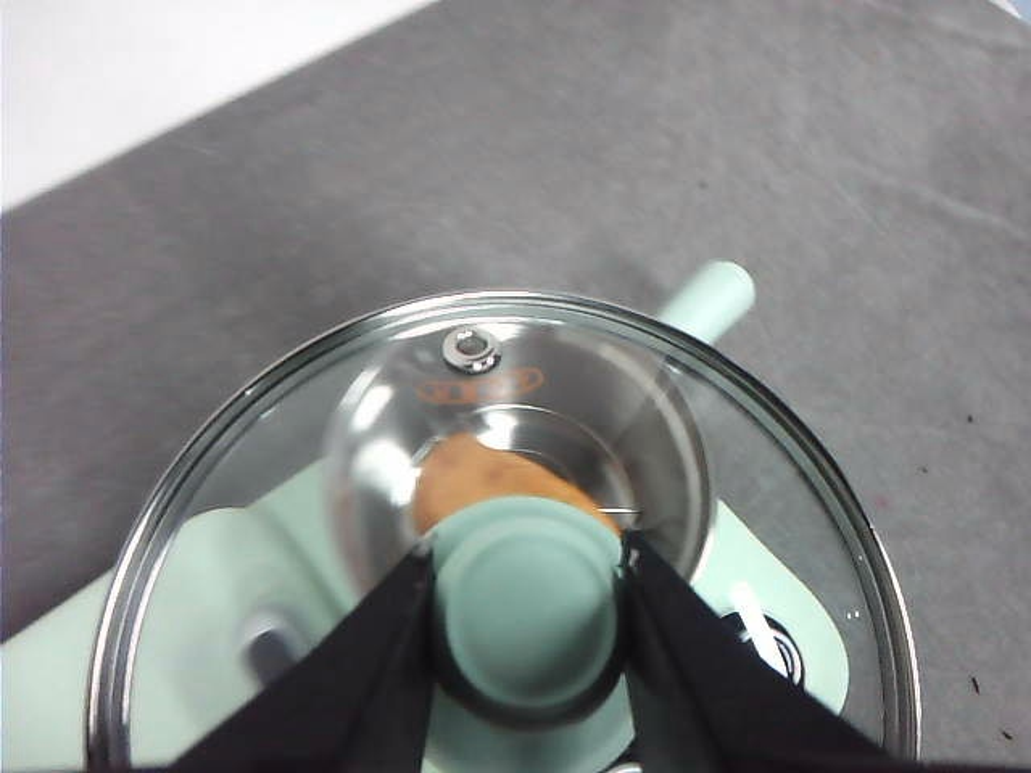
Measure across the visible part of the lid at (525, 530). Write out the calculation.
Actual span ~ 15.1 cm
Edges: (136, 526), (874, 535)
Span in the image = sqrt((874 - 136)**2 + (535 - 526)**2) = 738 px
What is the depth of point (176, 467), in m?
0.15
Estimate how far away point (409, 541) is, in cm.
16.2
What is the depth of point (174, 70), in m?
0.52
